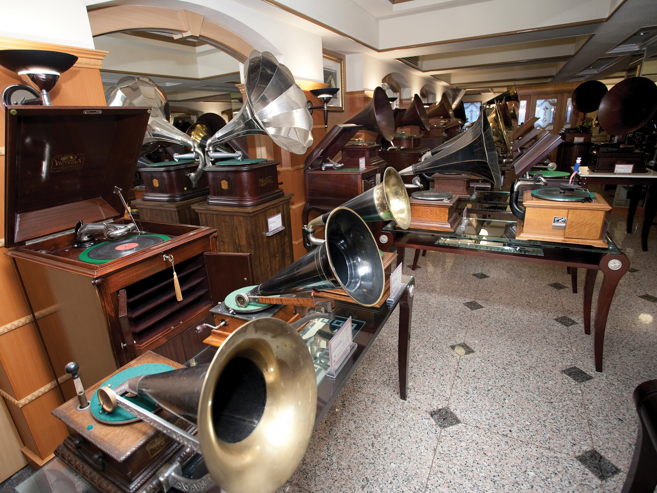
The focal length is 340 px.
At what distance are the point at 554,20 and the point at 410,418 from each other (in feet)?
15.6

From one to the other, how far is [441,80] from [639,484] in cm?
1094

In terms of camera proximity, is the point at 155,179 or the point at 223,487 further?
the point at 155,179

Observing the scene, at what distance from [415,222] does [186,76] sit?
5187 millimetres

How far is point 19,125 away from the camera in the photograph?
1.19 metres

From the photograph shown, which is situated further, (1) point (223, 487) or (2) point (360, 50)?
(2) point (360, 50)

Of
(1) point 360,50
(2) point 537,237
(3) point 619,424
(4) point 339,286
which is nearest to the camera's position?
(4) point 339,286

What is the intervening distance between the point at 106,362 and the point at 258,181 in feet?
5.22

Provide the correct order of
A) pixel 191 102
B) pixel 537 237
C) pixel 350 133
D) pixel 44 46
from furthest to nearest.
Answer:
pixel 191 102 > pixel 350 133 > pixel 537 237 > pixel 44 46

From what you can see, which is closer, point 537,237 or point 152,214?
point 537,237

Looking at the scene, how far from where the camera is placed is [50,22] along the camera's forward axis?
4.99 ft

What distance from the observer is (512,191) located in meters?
2.41

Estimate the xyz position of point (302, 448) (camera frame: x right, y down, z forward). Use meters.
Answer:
(-0.06, 0.44, 0.76)

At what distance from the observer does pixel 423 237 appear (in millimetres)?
2486

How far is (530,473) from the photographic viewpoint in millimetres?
1545

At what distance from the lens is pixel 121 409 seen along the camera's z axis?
84cm

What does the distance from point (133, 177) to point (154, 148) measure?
131 centimetres

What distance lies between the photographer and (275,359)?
0.82 m

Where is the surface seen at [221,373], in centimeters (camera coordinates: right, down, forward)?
(-23, 27, 71)

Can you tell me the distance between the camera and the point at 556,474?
1.54 metres

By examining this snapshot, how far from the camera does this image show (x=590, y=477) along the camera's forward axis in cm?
152

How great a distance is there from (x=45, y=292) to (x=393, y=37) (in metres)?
5.10

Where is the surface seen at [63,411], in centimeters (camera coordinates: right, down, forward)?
(-66, 41, 84)
